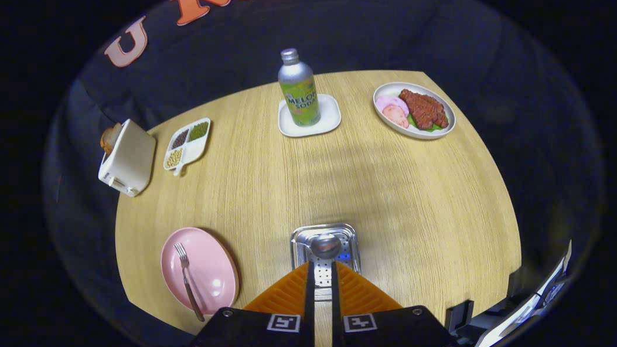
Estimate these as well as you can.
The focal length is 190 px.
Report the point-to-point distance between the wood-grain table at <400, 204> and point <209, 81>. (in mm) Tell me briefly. Approximately 725 millimetres.
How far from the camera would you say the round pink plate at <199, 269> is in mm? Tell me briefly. About 282 millimetres from the camera.
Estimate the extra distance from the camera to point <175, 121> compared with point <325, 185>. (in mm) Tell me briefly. Approximately 228 millimetres.
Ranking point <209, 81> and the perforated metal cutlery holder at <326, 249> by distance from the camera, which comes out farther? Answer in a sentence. It would be point <209, 81>.
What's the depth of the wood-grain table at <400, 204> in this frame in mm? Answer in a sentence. The wood-grain table at <400, 204> sits about 286 millimetres away.
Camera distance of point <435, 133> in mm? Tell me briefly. 329 millimetres or so.
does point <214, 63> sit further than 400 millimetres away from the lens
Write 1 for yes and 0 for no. 1
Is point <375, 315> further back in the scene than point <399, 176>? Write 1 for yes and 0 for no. 0
